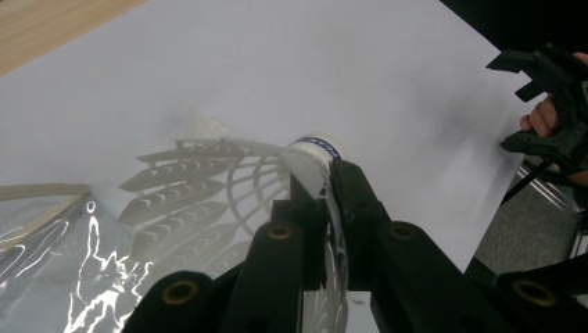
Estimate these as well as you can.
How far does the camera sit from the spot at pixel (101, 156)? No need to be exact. 29cm
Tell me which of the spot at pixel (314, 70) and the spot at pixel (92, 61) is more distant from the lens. the spot at pixel (314, 70)
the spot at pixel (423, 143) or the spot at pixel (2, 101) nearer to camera the spot at pixel (2, 101)
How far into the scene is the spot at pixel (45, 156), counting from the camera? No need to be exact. 28cm
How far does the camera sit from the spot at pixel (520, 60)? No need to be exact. 32cm
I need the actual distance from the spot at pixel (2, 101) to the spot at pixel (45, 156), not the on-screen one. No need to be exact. 7cm
